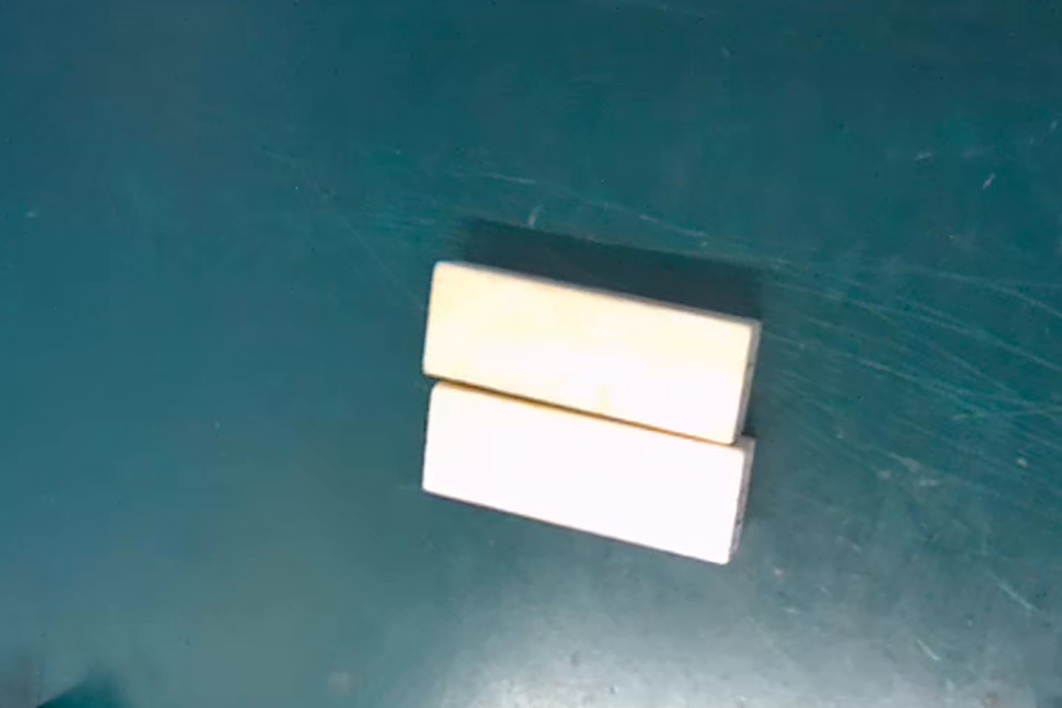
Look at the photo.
[INFO] the plank @ (x=601, y=352) est. width: 1.0 in
[INFO] physical length of the plank @ (x=601, y=352): 2.9 in
[INFO] the plank @ (x=601, y=352) z-depth: 8.3 in
